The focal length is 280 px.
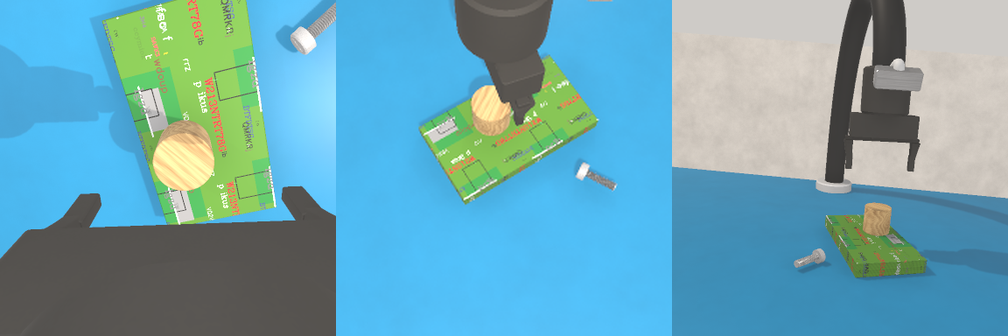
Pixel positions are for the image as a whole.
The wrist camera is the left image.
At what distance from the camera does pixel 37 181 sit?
10.94 inches

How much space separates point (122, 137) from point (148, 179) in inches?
1.86

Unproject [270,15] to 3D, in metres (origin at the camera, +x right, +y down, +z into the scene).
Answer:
(0.078, -0.115, 0.208)

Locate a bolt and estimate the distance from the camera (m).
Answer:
(307,36), 0.194 m

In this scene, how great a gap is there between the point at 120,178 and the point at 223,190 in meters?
0.098

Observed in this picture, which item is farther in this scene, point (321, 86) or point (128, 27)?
point (321, 86)

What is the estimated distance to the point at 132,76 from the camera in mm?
214

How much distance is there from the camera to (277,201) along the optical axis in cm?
26.6

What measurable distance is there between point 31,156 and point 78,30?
119 mm

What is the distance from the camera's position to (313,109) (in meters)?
0.230

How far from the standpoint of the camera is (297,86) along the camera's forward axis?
0.738 ft

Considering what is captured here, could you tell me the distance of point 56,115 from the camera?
0.251 metres

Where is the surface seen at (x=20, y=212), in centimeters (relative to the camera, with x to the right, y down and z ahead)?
(-14.7, 4.4, 29.3)

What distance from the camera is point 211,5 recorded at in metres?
0.191

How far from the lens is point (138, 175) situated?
267 millimetres

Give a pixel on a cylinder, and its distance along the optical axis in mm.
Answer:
(184, 156), 191 mm

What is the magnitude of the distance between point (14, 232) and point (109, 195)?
112mm

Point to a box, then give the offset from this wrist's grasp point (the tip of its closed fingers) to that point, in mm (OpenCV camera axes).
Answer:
[202, 88], offset (15, -74, 79)

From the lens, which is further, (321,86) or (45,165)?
(45,165)
